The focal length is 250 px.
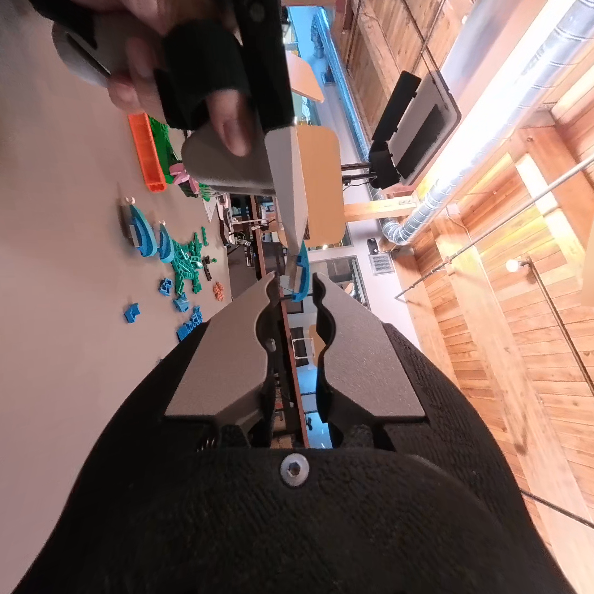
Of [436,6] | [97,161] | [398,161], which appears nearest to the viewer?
[97,161]

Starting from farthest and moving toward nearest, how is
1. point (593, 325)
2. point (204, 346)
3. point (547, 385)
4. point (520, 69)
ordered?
point (547, 385) > point (593, 325) > point (520, 69) > point (204, 346)

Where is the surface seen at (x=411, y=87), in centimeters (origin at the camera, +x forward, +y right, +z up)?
(79.6, 36.4, 67.0)

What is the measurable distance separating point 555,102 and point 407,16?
9.526 ft

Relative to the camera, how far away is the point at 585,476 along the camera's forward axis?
93.20 inches

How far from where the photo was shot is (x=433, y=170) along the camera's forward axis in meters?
2.948

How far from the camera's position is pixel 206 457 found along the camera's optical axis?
52 millimetres

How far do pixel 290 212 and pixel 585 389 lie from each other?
3.485 metres

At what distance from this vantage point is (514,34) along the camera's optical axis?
1791 millimetres

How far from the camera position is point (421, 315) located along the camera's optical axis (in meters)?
4.198

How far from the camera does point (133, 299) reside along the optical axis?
0.618 ft

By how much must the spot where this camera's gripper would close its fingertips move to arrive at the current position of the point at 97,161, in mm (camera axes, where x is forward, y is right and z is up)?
(15, -135, 78)

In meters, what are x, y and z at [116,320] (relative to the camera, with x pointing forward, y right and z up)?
(0.163, -0.119, -0.016)

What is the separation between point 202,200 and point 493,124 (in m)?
2.427

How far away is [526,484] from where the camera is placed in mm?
2972

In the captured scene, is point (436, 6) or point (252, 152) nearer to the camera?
point (252, 152)

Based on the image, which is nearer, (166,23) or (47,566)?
(47,566)

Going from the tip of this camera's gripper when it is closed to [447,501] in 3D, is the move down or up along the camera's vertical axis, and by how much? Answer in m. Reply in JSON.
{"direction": "down", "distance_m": 0.051}

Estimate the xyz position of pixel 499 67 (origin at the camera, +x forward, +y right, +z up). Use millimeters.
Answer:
(1979, 1606, 1819)

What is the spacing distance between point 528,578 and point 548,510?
12.977ft

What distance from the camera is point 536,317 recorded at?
2.592m

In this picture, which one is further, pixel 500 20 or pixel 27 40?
pixel 500 20

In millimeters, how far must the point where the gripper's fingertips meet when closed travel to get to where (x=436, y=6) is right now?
4978

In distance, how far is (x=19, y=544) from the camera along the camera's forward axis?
90 millimetres

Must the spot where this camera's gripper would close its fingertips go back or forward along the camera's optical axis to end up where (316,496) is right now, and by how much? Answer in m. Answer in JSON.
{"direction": "back", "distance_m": 0.107}

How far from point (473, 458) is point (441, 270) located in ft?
14.615

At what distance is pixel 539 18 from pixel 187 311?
2.993m
